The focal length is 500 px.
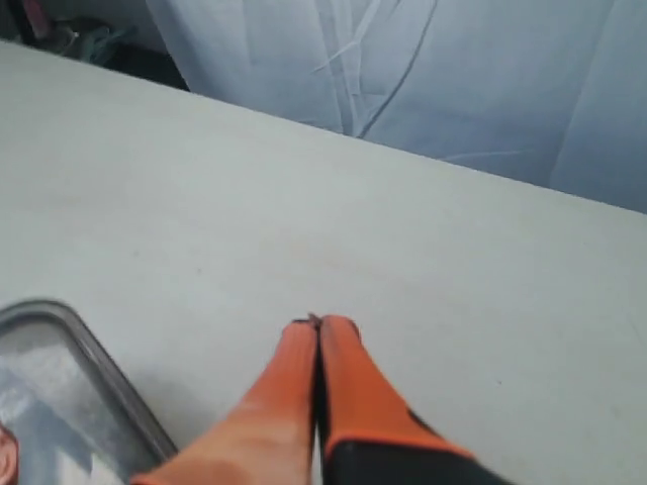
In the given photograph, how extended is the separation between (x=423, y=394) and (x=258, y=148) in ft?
1.087

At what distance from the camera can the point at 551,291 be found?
0.426 metres

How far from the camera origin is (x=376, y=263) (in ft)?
1.491

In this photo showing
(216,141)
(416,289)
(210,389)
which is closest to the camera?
(210,389)

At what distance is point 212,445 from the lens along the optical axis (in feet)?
0.221

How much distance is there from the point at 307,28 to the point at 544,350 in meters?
0.438

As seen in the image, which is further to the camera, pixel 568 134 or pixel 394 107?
pixel 394 107

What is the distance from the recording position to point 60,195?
0.530 meters

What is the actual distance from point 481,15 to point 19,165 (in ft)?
1.707

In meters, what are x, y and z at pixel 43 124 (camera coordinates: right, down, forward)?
(-0.343, -0.119, 0.620)

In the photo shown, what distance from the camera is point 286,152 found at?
0.568m

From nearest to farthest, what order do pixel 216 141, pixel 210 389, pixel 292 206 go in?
pixel 210 389 → pixel 292 206 → pixel 216 141

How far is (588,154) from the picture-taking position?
0.528 metres

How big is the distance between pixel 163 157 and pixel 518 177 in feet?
1.357

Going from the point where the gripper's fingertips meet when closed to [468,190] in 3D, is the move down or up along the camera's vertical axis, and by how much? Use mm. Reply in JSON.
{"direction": "up", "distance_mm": 64}

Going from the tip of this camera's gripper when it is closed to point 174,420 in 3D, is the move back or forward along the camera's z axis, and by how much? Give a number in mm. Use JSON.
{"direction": "forward", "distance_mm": 245}

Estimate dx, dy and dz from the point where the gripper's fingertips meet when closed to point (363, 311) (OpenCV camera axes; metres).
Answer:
(0.035, 0.044, 0.300)

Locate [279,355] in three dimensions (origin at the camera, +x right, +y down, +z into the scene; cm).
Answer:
(-0.8, 2.5, 9.5)

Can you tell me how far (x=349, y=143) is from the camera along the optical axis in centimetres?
57.5

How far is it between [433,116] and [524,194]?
5.89 inches

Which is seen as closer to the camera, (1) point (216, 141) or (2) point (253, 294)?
(2) point (253, 294)

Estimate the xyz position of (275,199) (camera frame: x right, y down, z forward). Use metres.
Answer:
(-0.049, -0.023, 0.516)

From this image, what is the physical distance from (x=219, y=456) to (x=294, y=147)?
0.524m

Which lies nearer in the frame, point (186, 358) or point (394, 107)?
point (186, 358)

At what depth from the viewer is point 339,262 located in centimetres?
45.7

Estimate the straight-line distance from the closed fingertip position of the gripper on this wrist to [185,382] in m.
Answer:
0.298

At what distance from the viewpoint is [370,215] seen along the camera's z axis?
19.53 inches
